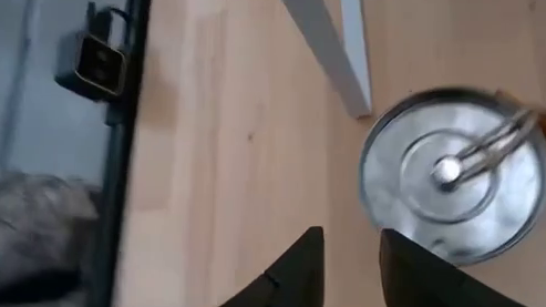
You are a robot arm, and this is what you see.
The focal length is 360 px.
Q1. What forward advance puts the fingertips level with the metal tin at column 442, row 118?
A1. 0.059 meters

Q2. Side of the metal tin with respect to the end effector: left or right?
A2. right

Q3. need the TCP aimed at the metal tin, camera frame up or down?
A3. up

